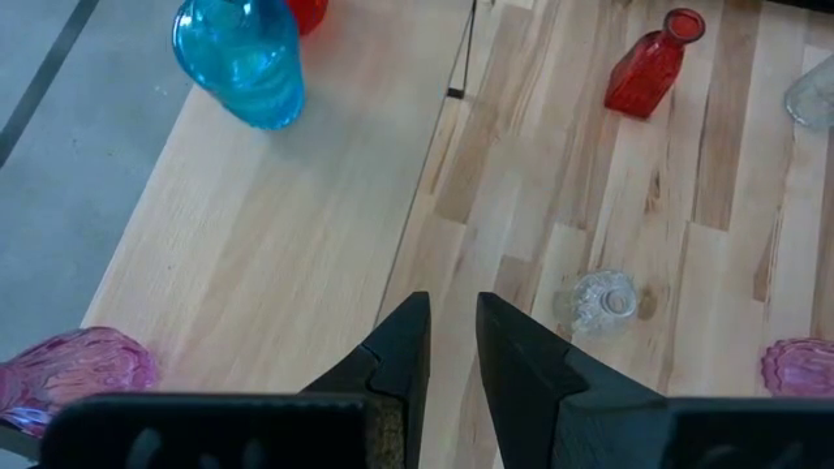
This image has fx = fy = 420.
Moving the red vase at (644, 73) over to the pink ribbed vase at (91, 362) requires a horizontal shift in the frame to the left.
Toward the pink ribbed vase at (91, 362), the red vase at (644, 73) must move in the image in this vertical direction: down.
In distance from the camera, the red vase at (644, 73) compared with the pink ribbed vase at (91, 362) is farther.
